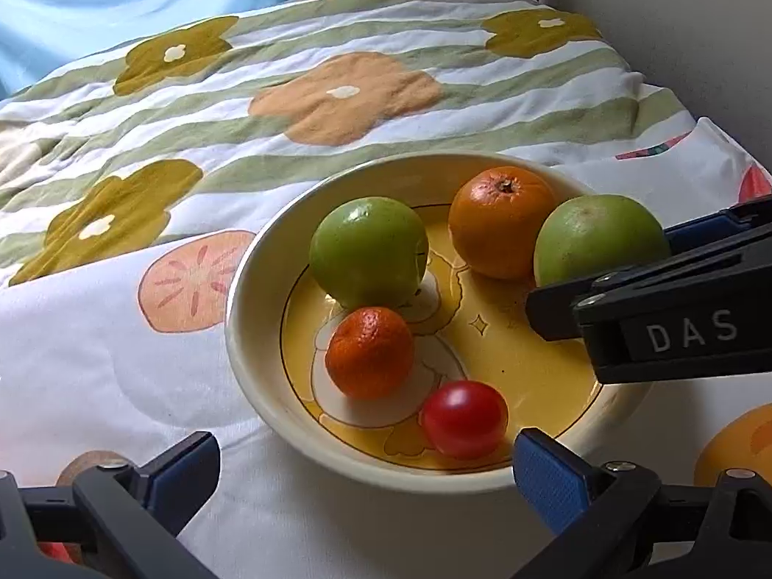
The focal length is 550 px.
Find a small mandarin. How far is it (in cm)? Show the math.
Position in the image: (369, 353)
Opposite edges: (337, 388), (404, 321)
Span in pixels = √((404 − 337)² + (388 − 321)²) = 95 px
True span ≈ 3.9 cm
Distance = focal length × true span / span in pixels = 550 × 3.9 / 95 = 22.6 cm
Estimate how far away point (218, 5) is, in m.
1.329
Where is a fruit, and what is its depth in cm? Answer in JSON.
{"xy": [600, 241], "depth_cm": 16.7}
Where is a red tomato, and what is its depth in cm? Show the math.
Position in the image: (464, 418)
Opposite edges: (419, 413), (506, 427)
Span in pixels = √((506 − 419)² + (427 − 413)²) = 88 px
True span ≈ 3.5 cm
Distance = focal length × true span / span in pixels = 550 × 3.5 / 88 = 21.9 cm
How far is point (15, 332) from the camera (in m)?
0.309
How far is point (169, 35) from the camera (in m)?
1.059
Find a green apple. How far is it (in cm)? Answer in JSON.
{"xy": [367, 249], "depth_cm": 24.4}
